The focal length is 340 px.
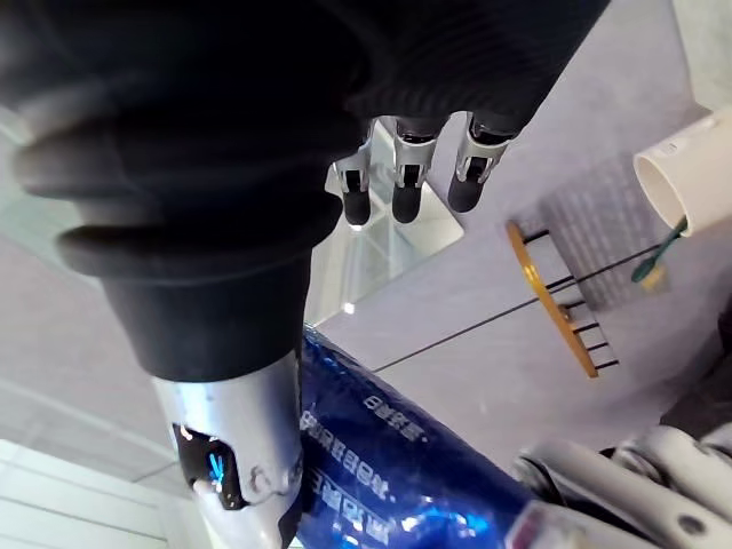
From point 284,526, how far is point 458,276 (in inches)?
21.04

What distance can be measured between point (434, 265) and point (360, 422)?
492 millimetres

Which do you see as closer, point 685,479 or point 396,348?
point 685,479

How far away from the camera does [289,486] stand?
3.08 inches

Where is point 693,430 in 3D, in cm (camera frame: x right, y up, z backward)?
(47.9, -20.9, -48.3)

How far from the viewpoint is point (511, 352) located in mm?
707

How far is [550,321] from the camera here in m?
0.641

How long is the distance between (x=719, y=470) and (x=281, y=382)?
0.127 meters

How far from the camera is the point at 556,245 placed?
534mm

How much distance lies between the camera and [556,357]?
2.340 feet

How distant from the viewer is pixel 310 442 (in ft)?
0.302

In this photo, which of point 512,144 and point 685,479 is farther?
point 512,144

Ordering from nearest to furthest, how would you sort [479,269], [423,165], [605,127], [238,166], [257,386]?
[238,166] → [257,386] → [423,165] → [605,127] → [479,269]

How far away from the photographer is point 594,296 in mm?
603

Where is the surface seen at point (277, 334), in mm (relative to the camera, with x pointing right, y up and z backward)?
(-15, -9, -61)

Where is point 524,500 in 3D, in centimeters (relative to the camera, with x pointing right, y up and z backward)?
(3.9, -5.0, -8.0)

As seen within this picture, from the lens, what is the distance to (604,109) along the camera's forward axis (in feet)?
1.297

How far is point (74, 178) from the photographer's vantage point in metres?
0.044

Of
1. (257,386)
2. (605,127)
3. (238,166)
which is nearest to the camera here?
(238,166)

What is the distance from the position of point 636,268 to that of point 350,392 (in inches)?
25.55

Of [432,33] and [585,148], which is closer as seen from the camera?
[432,33]

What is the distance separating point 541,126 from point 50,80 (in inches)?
18.94

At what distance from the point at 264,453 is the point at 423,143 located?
13.8cm
